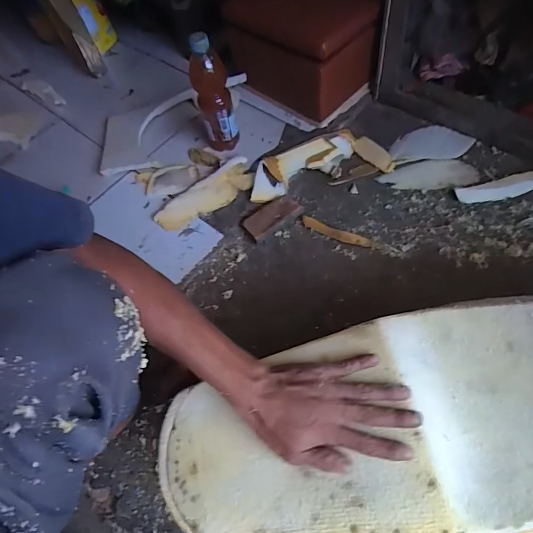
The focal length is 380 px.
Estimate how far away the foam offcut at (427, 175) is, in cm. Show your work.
Endpoints: (376, 178), (479, 178)
Actual size ≈ 20.4 cm
Apparent size = 479 - 376 = 103 px
Distance = focal length × actual size / apparent size = 380 × 20.4 / 103 = 75.3 cm
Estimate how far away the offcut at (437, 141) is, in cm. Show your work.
Endpoints: (390, 147), (475, 141)
Actual size ≈ 17.8 cm
Apparent size = √((475 - 390)² + (147 - 141)²) = 85 px
Distance = focal length × actual size / apparent size = 380 × 17.8 / 85 = 79.6 cm
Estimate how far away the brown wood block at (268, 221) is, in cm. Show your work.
Endpoints: (247, 233), (296, 200)
Actual size ≈ 11.6 cm
Apparent size = √((296 - 247)² + (233 - 200)²) = 59 px
Distance = focal length × actual size / apparent size = 380 × 11.6 / 59 = 74.7 cm
